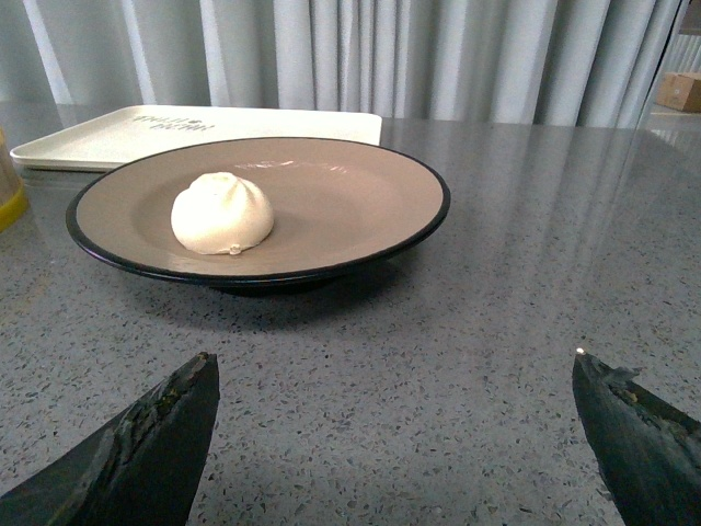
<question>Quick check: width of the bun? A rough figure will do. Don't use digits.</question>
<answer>two inches</answer>
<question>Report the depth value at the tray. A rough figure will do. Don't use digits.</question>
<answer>twenty-two inches</answer>
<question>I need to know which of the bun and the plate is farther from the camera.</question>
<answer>the plate</answer>
